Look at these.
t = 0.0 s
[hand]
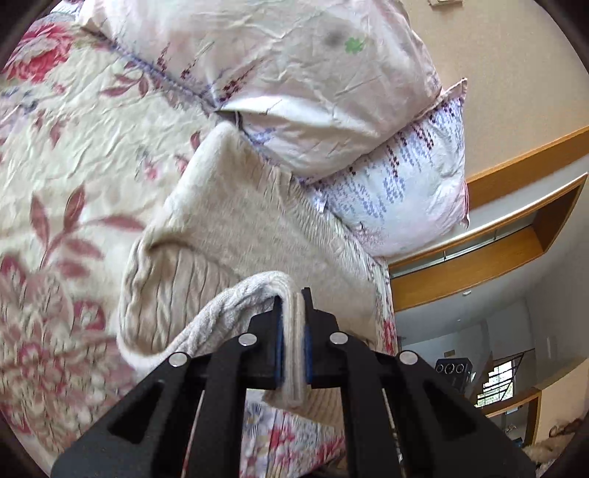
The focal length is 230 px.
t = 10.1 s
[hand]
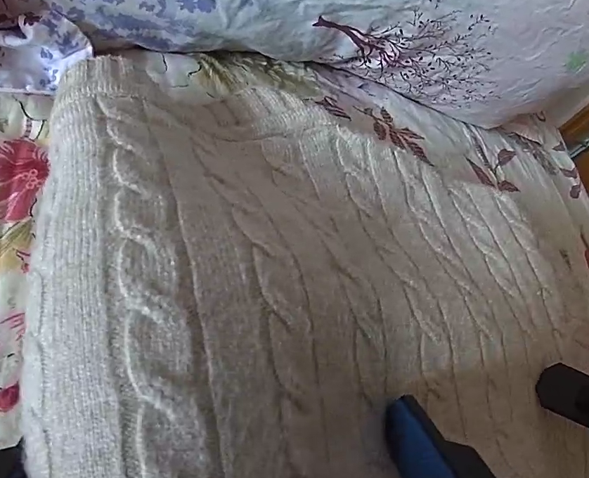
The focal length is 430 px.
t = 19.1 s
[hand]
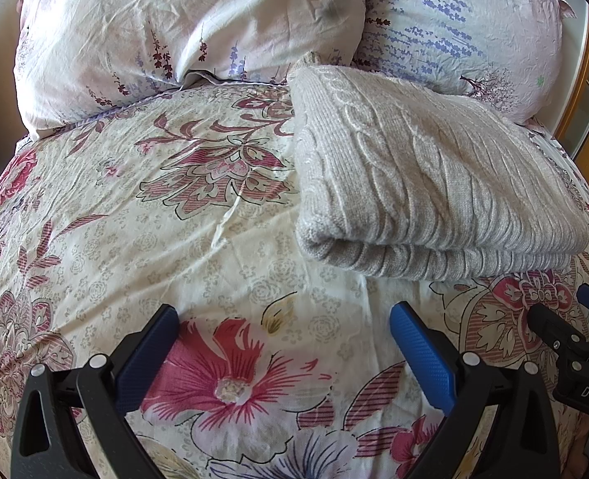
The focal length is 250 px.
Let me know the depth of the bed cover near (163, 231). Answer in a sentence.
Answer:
Measured from the camera, the bed cover near (163, 231) is 13.3cm away.
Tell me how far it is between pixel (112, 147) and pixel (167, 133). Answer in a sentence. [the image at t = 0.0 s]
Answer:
The straight-line distance between pixel (112, 147) and pixel (167, 133) is 6.8cm.
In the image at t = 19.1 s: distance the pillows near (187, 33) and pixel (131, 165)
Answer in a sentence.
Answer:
As the crow flies, the pillows near (187, 33) to pixel (131, 165) is 15.9cm.
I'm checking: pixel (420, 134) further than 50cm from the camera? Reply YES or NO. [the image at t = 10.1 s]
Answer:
NO
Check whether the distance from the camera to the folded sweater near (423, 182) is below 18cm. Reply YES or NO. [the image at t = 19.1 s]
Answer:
YES
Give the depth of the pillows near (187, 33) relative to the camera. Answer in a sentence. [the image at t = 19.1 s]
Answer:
By my estimate, the pillows near (187, 33) are 18.3cm from the camera.
